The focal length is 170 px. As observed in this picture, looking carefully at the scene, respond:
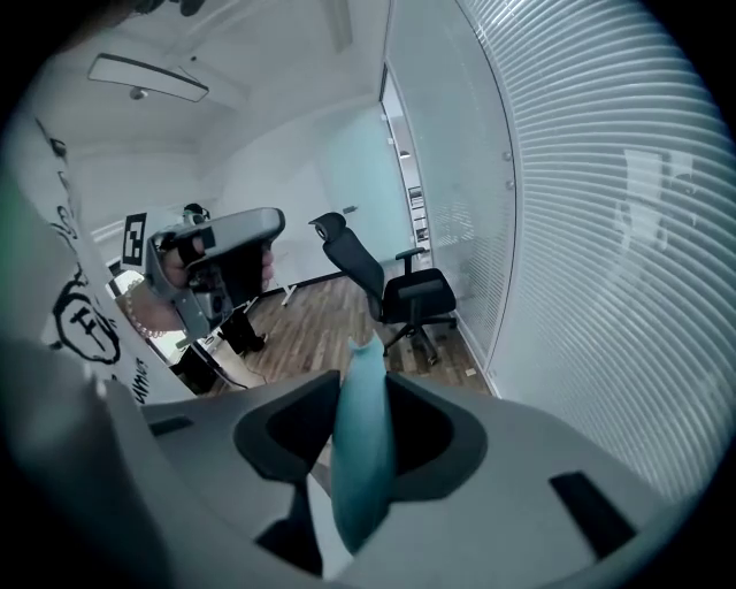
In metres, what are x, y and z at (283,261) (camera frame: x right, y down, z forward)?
(-1.487, -0.492, 2.813)

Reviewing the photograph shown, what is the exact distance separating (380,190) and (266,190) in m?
1.75

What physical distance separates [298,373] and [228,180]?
3.12 metres

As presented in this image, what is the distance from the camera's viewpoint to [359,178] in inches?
86.18

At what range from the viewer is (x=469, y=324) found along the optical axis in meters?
1.15

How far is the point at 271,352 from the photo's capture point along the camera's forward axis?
1.73 meters

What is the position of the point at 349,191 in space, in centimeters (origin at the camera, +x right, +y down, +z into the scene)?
(-28.3, -141.7, 228.0)

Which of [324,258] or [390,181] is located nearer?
[390,181]

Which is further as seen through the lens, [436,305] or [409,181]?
[409,181]

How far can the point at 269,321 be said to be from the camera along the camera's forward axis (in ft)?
7.62

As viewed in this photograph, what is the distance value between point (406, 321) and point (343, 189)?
2103mm

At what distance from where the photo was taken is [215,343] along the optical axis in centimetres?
208.7

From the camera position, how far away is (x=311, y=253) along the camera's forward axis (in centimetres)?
275.6

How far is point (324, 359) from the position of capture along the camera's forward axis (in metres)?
1.50

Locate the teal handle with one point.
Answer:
[361, 460]

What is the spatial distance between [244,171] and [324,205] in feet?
4.79

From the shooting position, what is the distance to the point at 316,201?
234.4 centimetres

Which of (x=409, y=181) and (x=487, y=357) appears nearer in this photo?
(x=487, y=357)
